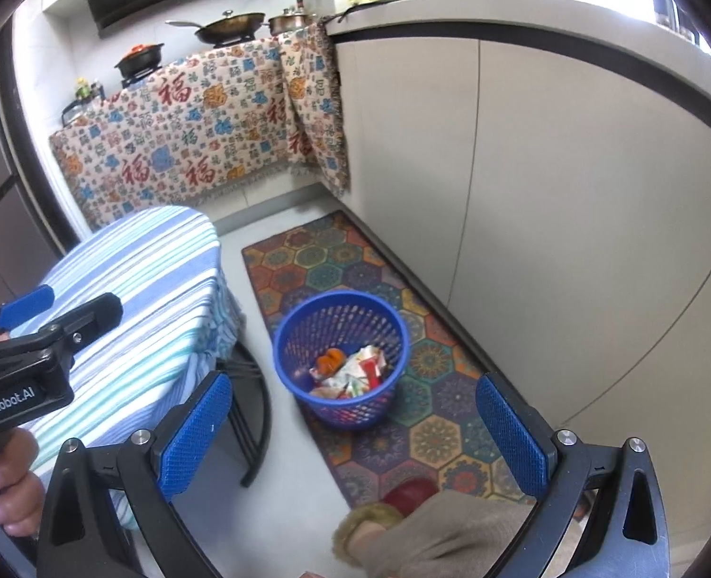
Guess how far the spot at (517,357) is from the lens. 0.530m
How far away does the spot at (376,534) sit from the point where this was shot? 0.381m
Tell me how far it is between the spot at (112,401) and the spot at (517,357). 0.694m
